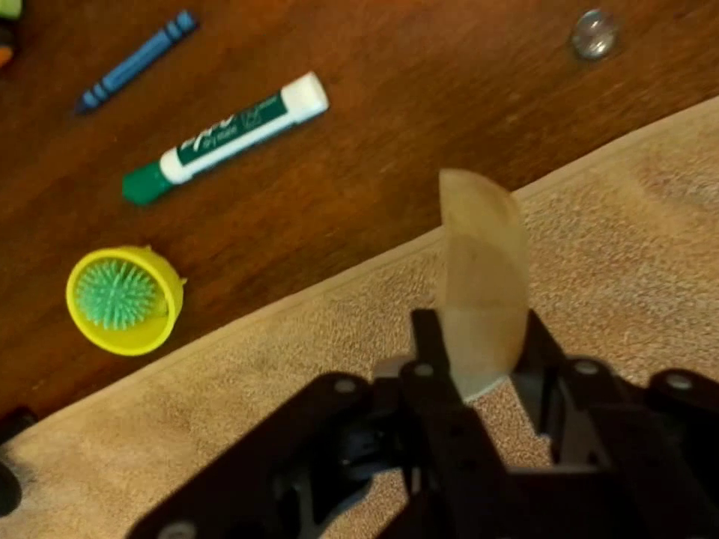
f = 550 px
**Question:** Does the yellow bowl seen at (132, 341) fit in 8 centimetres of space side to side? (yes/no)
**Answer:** yes

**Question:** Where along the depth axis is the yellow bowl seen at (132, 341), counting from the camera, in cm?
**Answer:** 31.0 centimetres

